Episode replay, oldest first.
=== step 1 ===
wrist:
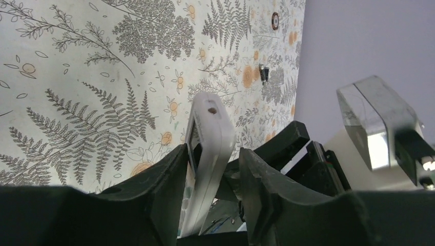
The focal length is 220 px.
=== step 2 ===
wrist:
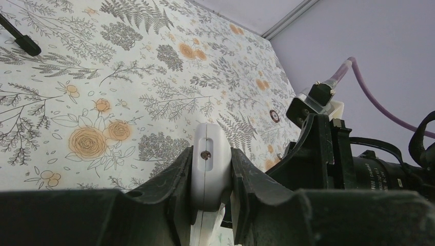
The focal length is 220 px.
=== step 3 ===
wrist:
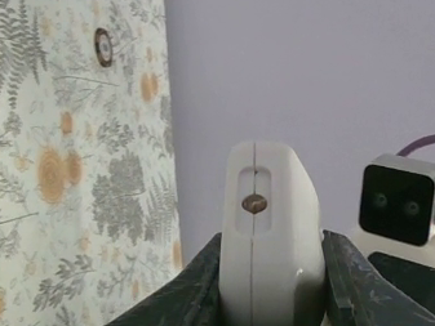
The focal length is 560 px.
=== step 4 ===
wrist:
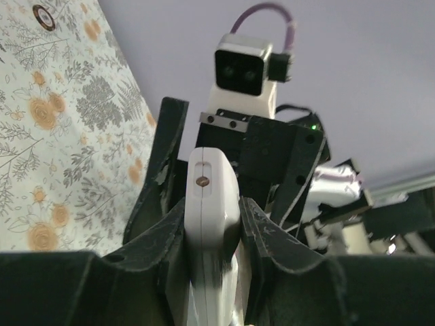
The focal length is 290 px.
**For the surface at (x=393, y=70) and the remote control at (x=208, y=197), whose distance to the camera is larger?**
surface at (x=393, y=70)

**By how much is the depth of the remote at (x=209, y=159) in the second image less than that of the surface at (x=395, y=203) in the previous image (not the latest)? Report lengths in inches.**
7.1

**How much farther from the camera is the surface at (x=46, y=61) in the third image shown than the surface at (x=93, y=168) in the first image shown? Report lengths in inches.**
9.8

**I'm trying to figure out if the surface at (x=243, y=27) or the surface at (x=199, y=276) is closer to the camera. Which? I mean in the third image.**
surface at (x=199, y=276)

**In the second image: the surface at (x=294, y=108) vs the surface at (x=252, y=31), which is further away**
surface at (x=252, y=31)

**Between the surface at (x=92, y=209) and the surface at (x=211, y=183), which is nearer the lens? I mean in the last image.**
surface at (x=211, y=183)

